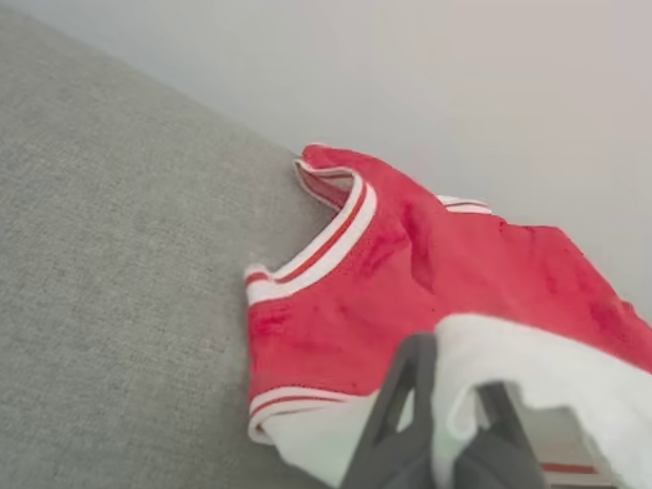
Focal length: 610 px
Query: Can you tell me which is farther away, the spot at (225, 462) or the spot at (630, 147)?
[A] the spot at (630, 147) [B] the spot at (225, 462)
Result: A
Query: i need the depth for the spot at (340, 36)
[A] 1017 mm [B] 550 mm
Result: B
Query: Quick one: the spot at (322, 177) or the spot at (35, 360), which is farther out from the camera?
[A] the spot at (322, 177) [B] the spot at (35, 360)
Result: A
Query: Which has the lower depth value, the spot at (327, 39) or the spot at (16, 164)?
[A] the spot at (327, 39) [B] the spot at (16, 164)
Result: B
